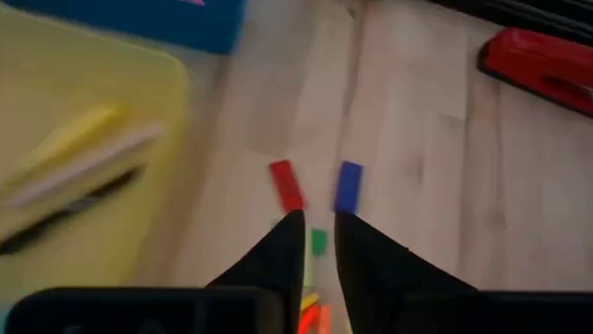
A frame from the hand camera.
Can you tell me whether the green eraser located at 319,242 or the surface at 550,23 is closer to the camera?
Should be the green eraser located at 319,242.
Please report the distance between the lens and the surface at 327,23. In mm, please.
It's roughly 386 mm from the lens.
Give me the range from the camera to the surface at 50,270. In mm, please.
Around 242 mm.
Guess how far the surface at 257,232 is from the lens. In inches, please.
11 in.
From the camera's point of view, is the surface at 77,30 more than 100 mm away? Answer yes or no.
Yes
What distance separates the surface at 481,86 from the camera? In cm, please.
It's 39 cm away.
